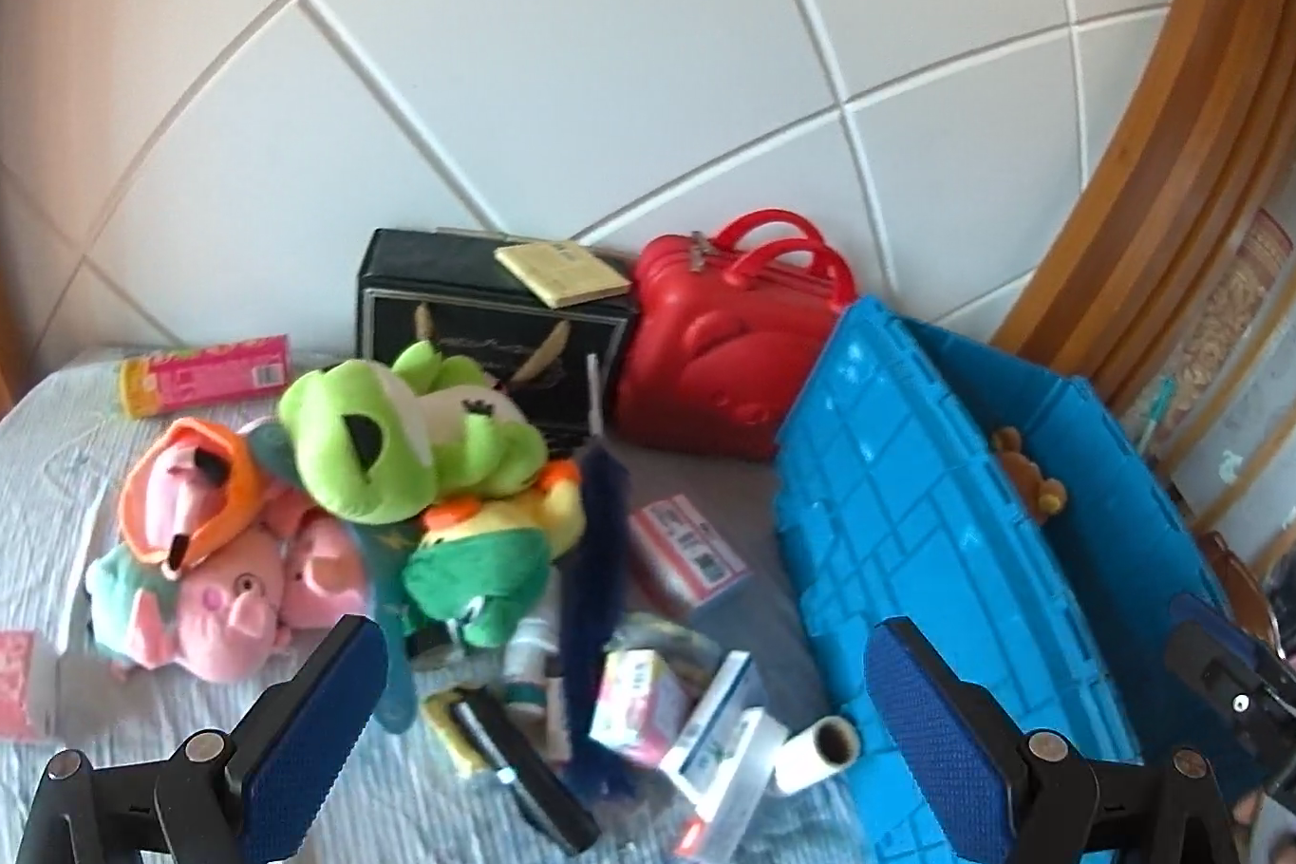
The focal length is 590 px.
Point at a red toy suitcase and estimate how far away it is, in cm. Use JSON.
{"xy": [724, 362], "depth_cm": 60.0}
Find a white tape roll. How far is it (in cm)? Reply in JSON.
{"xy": [816, 751], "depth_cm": 38.5}
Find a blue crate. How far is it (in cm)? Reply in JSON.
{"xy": [933, 561], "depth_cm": 36.7}
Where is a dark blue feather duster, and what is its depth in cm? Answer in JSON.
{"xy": [591, 589], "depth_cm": 50.4}
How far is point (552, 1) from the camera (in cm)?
43.9
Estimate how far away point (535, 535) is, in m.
0.425
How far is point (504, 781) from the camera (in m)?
0.378
